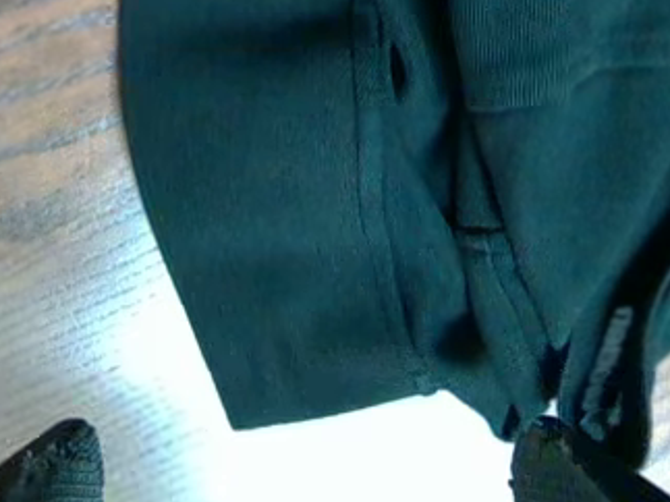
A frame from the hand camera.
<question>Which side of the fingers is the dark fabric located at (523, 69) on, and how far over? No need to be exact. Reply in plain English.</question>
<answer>To be in line with the dark fabric located at (523, 69), the fingertips should slide 51 mm right.</answer>
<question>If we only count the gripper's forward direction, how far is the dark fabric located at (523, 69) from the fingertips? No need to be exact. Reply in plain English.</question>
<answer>Moving straight along its axis, the tool tip reaches the level of the dark fabric located at (523, 69) after 87 mm.</answer>
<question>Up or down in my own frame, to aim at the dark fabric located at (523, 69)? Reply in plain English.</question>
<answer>In the camera picture, the vertical way to aim at the dark fabric located at (523, 69) is up.</answer>
